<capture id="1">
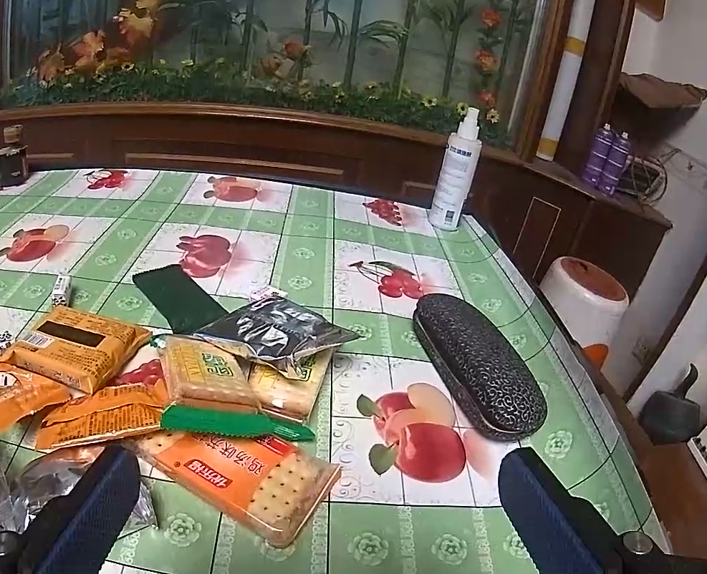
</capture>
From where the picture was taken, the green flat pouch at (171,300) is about 13.8 inches away.
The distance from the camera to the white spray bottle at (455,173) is 22.3 inches.
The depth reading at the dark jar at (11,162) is 19.9 inches.
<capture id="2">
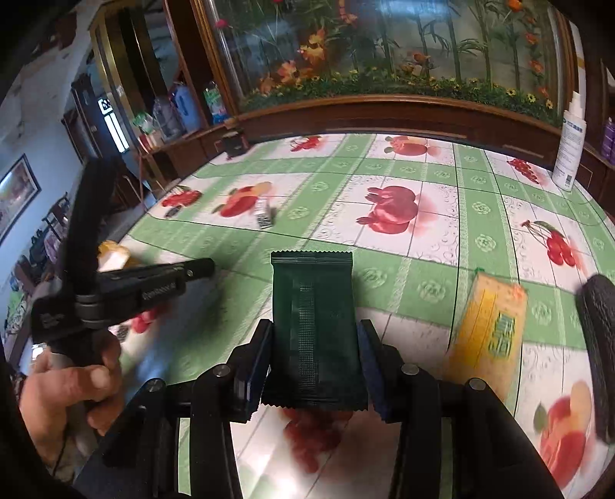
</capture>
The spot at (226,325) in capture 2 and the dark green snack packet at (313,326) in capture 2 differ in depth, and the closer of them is the dark green snack packet at (313,326) in capture 2.
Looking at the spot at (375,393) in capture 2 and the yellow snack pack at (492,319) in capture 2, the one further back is the yellow snack pack at (492,319) in capture 2.
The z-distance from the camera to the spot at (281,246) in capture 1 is 19.0 inches.
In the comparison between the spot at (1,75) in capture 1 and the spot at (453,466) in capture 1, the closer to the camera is the spot at (453,466) in capture 1.
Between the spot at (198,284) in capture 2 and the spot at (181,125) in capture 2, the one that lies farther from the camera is the spot at (181,125) in capture 2.
